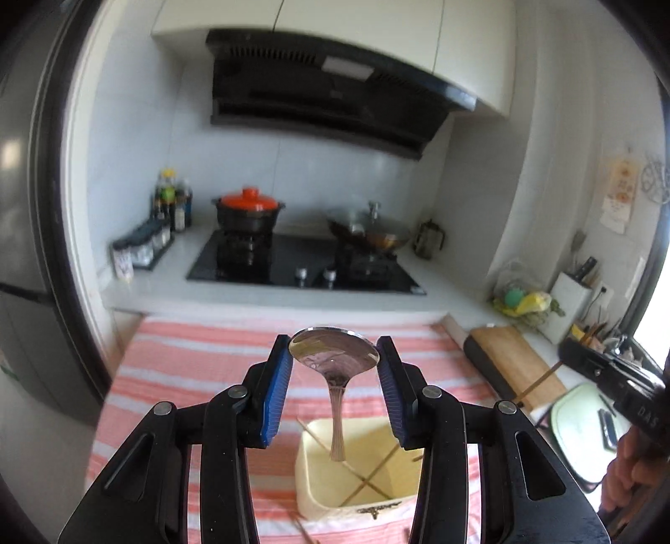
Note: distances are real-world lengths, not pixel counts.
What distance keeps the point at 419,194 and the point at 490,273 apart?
21.21 inches

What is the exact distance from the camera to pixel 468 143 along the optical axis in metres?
0.943

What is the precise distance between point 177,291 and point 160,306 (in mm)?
63

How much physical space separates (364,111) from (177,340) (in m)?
0.950

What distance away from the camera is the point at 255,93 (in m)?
0.709

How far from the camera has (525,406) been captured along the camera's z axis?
424 mm

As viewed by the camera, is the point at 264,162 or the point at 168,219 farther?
the point at 264,162

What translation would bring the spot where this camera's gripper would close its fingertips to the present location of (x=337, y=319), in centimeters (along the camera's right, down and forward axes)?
(1.1, 7.7, 54.4)

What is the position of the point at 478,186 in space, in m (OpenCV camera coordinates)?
(0.606, -0.377, 0.912)

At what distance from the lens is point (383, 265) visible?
91.2cm

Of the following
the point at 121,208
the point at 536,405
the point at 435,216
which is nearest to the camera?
the point at 536,405

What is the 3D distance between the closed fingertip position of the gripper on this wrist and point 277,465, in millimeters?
343

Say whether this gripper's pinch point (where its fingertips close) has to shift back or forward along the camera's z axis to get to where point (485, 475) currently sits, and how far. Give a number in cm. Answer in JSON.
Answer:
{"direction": "back", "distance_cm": 9.1}

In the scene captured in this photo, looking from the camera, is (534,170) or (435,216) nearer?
(534,170)

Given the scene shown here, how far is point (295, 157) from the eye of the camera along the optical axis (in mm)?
999

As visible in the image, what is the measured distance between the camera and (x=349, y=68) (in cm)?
62.4

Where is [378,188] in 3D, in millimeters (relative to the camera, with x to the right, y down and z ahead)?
(210, -407, 1136)

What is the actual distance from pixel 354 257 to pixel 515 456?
0.862 metres

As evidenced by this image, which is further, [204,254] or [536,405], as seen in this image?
[204,254]

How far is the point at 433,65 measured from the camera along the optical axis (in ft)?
1.869

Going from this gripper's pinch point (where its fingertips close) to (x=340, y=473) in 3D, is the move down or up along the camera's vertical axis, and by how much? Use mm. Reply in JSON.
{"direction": "down", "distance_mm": 247}

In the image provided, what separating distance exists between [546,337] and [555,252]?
0.328 m

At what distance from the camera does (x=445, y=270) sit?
1106 millimetres

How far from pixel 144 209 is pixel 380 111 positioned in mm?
943

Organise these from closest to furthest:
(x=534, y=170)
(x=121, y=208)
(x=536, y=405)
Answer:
(x=536, y=405) → (x=121, y=208) → (x=534, y=170)

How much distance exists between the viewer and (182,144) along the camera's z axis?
0.846 metres

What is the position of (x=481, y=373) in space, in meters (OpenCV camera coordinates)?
(0.404, 0.263, 0.587)
